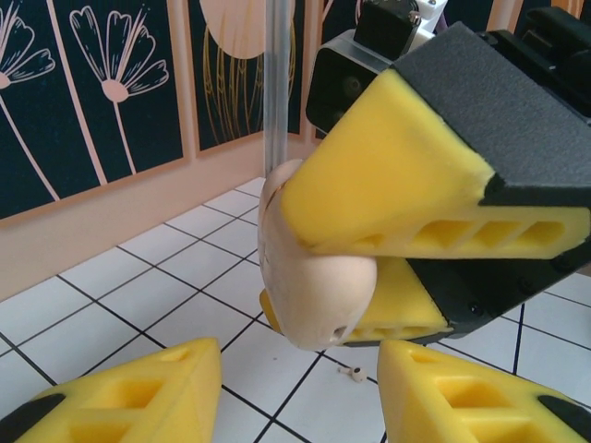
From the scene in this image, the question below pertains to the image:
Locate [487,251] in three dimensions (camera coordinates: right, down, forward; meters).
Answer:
(0.043, 0.006, 0.081)

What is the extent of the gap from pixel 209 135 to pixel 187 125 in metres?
0.060

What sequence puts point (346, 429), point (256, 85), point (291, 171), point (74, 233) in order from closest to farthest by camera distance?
point (291, 171)
point (346, 429)
point (74, 233)
point (256, 85)

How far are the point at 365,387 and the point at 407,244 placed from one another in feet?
1.215

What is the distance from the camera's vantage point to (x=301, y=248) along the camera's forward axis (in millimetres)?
81

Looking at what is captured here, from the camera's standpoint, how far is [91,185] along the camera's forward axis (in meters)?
0.552

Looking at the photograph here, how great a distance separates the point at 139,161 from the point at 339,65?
53.4 centimetres

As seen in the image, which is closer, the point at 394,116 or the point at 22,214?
the point at 394,116

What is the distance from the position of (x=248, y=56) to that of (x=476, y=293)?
742 mm

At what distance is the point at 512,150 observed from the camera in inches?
2.45

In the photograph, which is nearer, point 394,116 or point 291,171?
point 394,116

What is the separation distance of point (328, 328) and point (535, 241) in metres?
0.051

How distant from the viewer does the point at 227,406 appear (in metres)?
0.372

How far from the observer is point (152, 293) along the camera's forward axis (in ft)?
1.698

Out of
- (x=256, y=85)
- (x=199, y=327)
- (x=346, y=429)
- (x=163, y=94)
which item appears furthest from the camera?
(x=256, y=85)

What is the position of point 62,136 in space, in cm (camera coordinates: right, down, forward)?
(-31.7, -12.0, 49.5)

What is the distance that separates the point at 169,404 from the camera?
0.209 feet

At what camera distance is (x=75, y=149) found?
51.6cm

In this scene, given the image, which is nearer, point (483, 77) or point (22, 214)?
point (483, 77)

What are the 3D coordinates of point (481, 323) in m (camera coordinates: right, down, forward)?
(0.071, 0.038, 0.138)

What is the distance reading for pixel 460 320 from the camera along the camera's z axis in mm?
134

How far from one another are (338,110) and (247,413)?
12.64 inches

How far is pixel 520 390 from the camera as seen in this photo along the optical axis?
0.068 m
